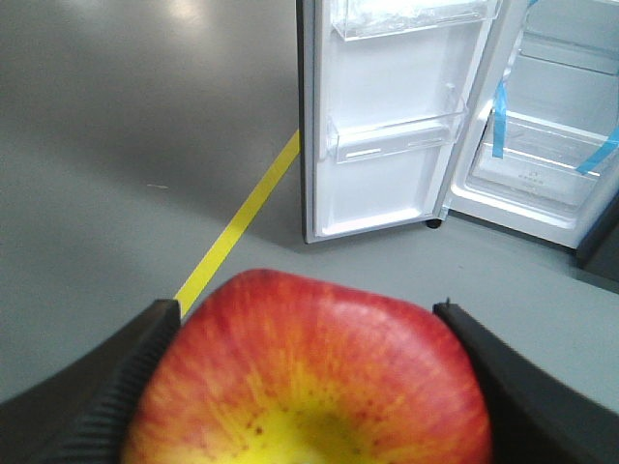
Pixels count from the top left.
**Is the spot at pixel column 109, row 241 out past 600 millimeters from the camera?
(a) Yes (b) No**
a

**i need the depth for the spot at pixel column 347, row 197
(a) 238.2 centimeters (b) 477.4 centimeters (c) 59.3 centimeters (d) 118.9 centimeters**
d

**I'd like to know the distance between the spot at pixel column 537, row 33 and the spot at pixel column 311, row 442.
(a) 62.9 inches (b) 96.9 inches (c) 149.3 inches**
a

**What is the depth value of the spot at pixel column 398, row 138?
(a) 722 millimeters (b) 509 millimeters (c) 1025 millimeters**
c

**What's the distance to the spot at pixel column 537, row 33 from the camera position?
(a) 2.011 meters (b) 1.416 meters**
b

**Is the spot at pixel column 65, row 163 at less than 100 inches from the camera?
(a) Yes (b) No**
a

